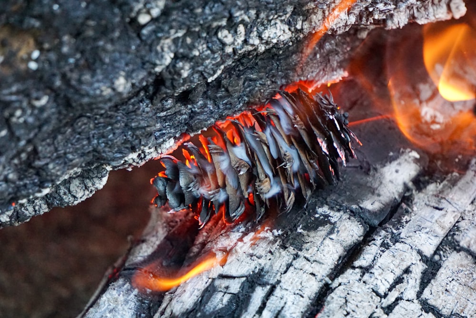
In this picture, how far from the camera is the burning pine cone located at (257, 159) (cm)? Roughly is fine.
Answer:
25 cm
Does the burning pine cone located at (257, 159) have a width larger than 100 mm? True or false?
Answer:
False
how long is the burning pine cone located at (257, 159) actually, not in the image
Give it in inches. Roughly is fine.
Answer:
3 in
